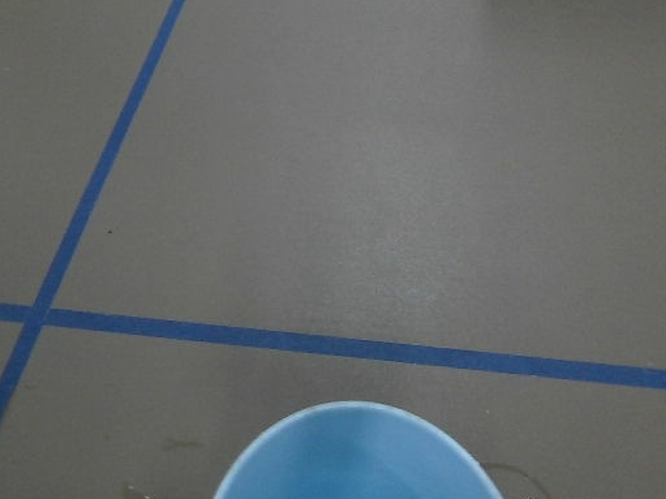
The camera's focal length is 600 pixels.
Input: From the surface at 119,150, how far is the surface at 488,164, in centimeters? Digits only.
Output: 22.6
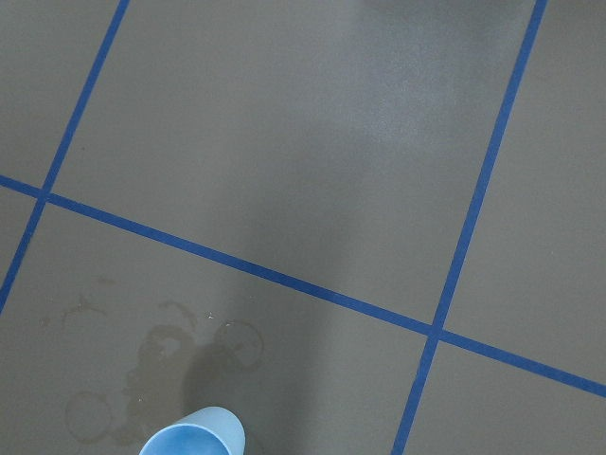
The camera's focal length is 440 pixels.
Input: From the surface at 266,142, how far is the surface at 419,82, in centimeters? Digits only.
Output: 15.8
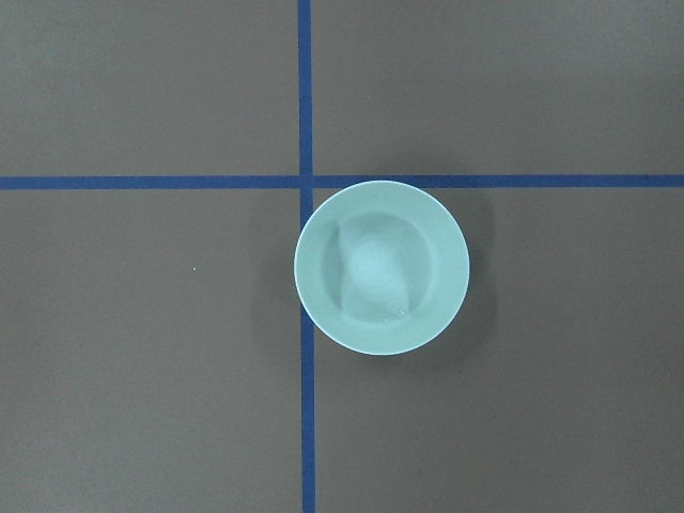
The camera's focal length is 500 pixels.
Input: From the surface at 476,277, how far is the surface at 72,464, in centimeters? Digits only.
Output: 34.5
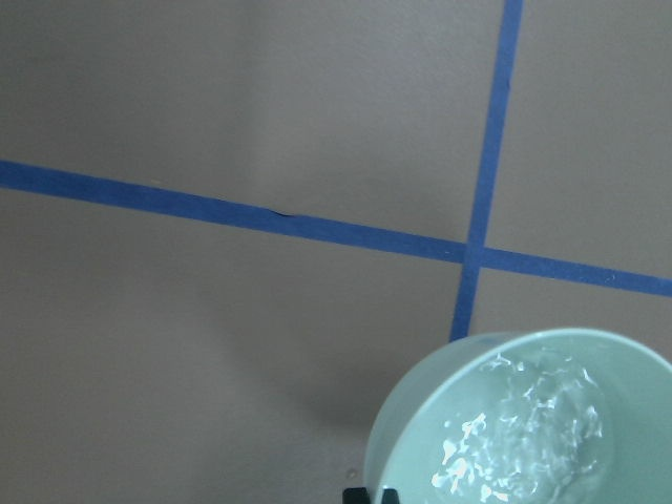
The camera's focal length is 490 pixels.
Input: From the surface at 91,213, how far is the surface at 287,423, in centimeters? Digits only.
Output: 12.1
